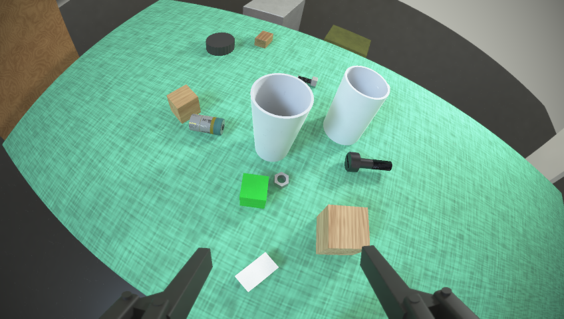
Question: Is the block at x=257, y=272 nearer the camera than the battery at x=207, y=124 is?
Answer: Yes.

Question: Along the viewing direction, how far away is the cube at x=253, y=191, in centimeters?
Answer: 29.2 cm.

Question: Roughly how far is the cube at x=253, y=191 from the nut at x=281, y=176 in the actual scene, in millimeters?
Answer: 58 mm.

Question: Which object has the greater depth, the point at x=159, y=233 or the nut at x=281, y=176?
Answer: The nut at x=281, y=176.

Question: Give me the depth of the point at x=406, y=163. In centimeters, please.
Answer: 38.9 cm.

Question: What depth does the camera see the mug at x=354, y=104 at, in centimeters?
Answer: 31.0 cm.

